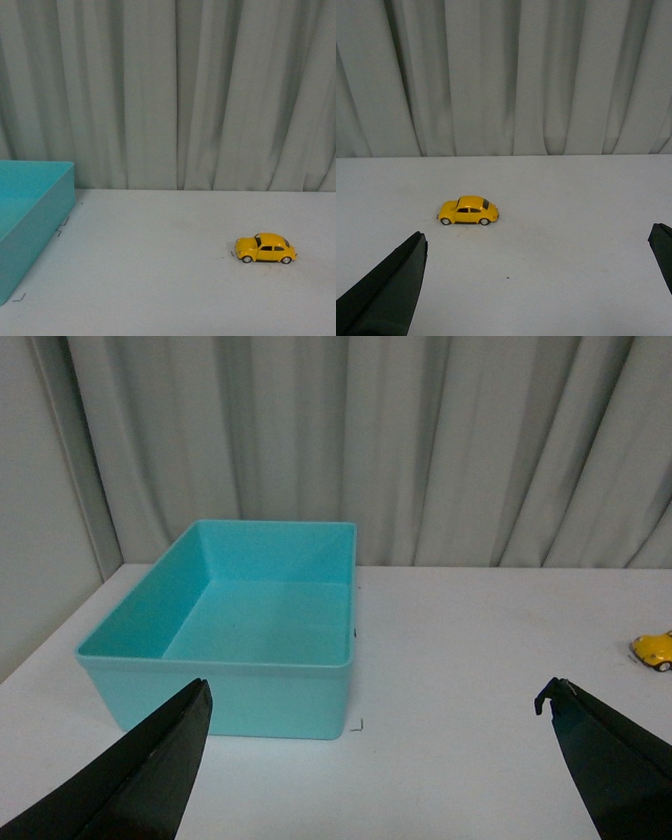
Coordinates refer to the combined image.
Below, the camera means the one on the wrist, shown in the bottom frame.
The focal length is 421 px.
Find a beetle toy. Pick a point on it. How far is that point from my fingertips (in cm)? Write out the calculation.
Where the fingertips would meet: pixel (372, 682), depth ≈ 10.2 cm
Beetle toy: pixel (655, 649), depth ≈ 49.6 cm
Ahead = object depth - fingertip depth = 49.6 - 10.2 = 39.4 cm
Right of the fingertips ≈ 37.4 cm
Down from the fingertips ≈ 4.5 cm
Total distance = sqrt(ahead^2 + right^2 + down^2) = sqrt(39.4^2 + 37.4^2 + 4.5^2) = 54.5 cm
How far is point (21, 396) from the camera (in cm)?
48.6
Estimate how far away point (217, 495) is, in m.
0.604
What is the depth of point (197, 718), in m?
0.093
